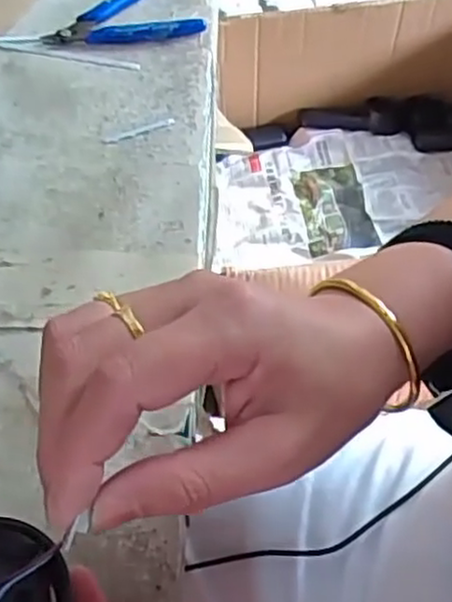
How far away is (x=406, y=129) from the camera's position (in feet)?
3.37

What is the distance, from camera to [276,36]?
91.6 cm

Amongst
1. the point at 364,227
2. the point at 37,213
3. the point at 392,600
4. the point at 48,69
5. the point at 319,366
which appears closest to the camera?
the point at 319,366

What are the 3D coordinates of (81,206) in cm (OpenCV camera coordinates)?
(-9.3, -6.1, 45.0)

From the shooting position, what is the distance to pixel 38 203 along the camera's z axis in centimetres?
45.5

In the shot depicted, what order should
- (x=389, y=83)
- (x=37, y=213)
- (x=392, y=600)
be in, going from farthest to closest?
(x=389, y=83) → (x=37, y=213) → (x=392, y=600)

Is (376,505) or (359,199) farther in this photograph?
(359,199)

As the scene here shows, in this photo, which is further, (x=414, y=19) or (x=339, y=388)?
(x=414, y=19)

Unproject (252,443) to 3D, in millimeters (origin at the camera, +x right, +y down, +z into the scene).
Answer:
(9, 48, 238)

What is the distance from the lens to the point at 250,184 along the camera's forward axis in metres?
0.97

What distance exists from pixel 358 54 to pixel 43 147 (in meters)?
0.62

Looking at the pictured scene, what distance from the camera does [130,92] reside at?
20.25 inches

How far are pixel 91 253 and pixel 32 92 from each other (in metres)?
0.16

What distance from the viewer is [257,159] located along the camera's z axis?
3.247 ft

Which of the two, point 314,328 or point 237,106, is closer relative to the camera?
point 314,328

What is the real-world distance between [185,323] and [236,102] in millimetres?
859

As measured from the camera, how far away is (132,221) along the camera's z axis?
17.39 inches

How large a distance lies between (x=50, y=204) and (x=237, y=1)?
2.754 ft

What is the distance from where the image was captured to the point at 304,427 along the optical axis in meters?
0.24

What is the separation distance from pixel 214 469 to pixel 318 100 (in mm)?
893

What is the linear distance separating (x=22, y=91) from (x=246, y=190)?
0.48 metres

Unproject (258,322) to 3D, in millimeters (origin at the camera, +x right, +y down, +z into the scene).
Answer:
(10, 7, 230)

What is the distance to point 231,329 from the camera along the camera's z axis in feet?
0.74
